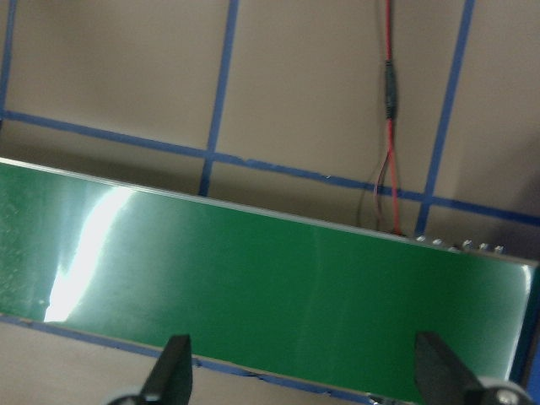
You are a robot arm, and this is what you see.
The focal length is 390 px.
Input: Identify whichever of pixel (94,91) and pixel (401,295) lies farther from the camera. Answer in a sentence.
Output: My answer is pixel (94,91).
Input: Estimate depth: pixel (409,152). I need it in cm. Tell me briefly.
Output: About 40.8 cm.
Input: Estimate how far pixel (160,272) lies from pixel (401,295) in the physical scene. I need it in cm. Tell me briefly.
Output: Estimated: 22.1 cm.
Input: is pixel (233,326) closer than 21 cm to the camera
Output: No
Input: camera to pixel (160,272) distance pls
I need it in cm. Tell me briefly.
Output: About 36.7 cm from the camera.
Input: Let me know the depth of pixel (89,248). I need it in cm. Tell me briefly.
Output: Close to 36.9 cm.
Input: How far does pixel (465,277) lie from the point of view of this shot, in cm? Answer in a sentence.
Output: I'd say 34.7 cm.
